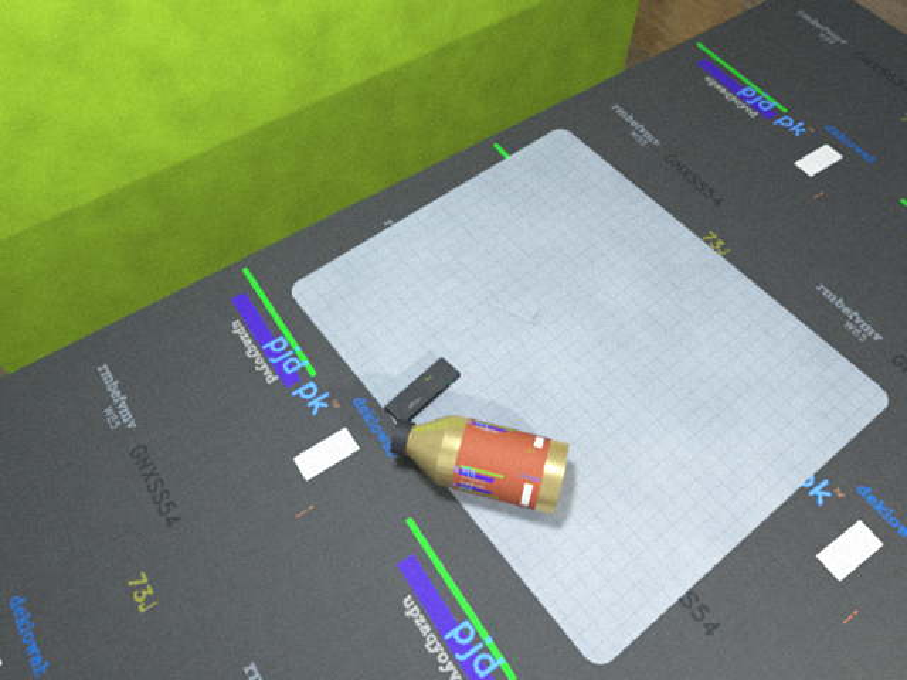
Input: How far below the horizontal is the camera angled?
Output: 59°
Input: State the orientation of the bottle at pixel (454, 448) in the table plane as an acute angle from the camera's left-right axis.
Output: 16°
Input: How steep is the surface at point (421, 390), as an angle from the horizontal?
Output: 0°
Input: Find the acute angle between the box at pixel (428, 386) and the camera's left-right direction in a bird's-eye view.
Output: 45°
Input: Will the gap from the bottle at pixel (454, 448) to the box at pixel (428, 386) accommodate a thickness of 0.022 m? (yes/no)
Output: no
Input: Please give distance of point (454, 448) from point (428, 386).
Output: 0.097 m
